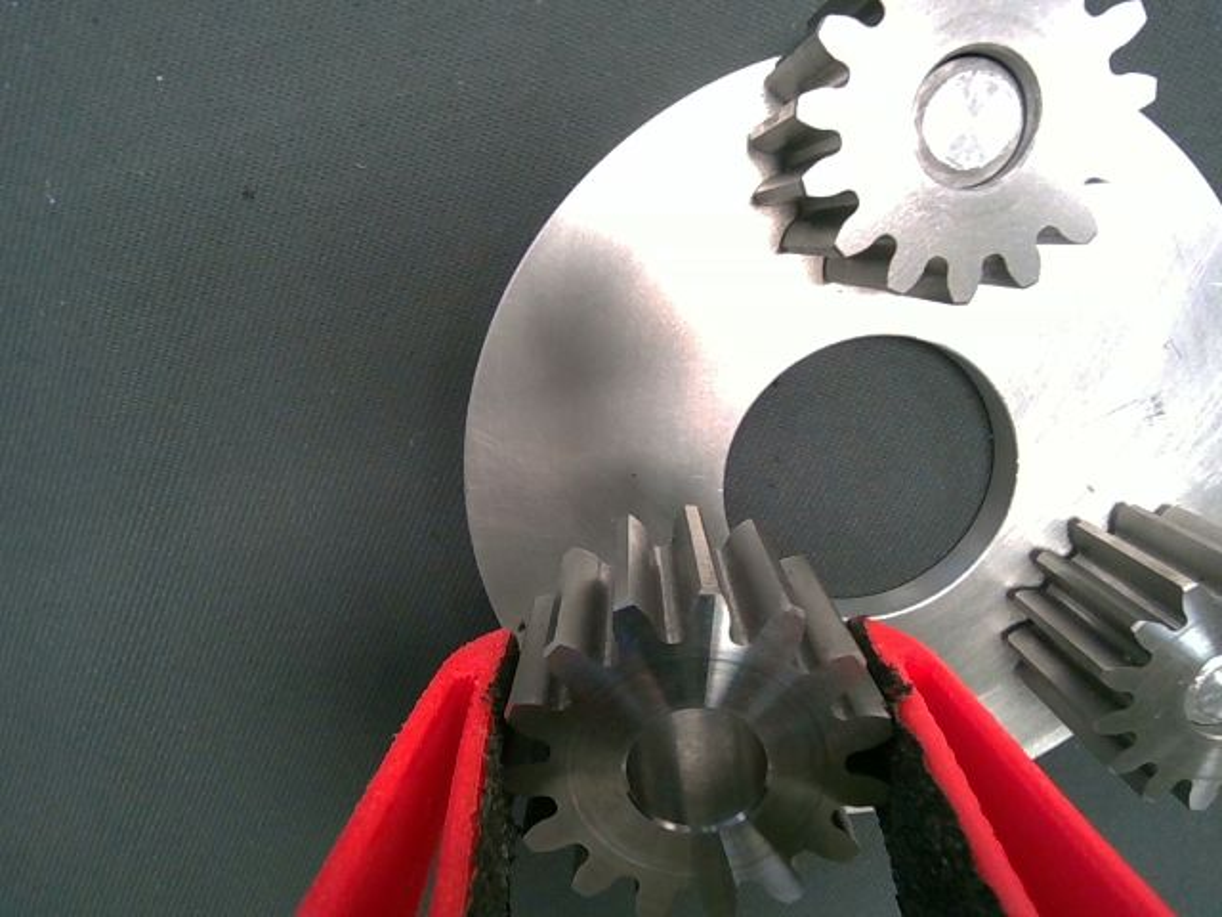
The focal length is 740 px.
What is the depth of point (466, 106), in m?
0.108
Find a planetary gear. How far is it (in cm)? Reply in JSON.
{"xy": [1117, 644], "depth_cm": 10.5}
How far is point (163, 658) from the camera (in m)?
0.130
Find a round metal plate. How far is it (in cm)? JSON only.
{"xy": [655, 310], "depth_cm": 11.0}
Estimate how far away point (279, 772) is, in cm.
13.7
